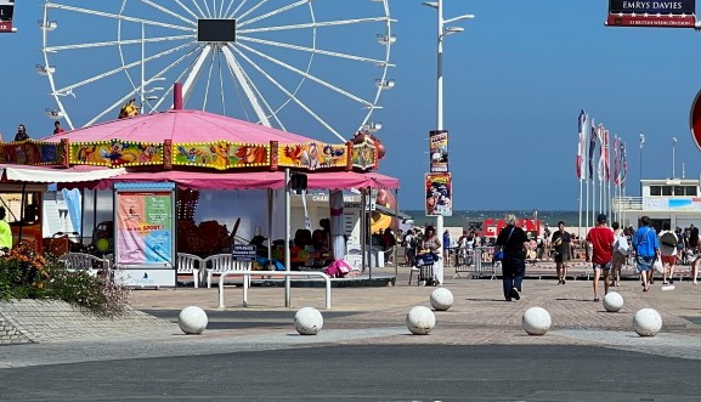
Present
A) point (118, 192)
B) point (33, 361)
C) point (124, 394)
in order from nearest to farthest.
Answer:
point (124, 394), point (33, 361), point (118, 192)

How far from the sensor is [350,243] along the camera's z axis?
49384 mm

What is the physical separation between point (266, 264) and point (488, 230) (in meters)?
34.5

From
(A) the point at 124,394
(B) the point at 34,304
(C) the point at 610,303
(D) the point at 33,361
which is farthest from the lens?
(C) the point at 610,303

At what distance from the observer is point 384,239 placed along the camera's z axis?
205ft

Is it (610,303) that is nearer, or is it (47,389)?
(47,389)

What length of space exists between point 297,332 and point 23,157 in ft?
75.9

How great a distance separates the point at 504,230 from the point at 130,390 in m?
17.8

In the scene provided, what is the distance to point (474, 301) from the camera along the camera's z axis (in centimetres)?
3493

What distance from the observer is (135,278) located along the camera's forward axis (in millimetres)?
42685

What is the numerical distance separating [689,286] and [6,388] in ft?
91.3

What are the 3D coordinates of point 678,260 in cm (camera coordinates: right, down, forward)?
(1033, 188, 5690)

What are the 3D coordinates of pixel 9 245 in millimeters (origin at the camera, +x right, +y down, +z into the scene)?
(-6495, 852, 34719)

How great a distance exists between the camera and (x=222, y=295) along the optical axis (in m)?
32.9

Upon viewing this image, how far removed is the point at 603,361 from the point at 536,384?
3094mm

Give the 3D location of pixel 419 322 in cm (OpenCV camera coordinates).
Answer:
(96, 168, 2515)

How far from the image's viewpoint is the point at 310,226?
61.7 m

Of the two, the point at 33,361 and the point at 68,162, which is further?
the point at 68,162

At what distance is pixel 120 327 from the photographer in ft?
86.5

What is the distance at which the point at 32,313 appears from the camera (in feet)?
83.3

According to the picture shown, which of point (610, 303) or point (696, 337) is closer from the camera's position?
point (696, 337)

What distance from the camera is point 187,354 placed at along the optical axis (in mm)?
22751

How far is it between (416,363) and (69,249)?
25.1 metres
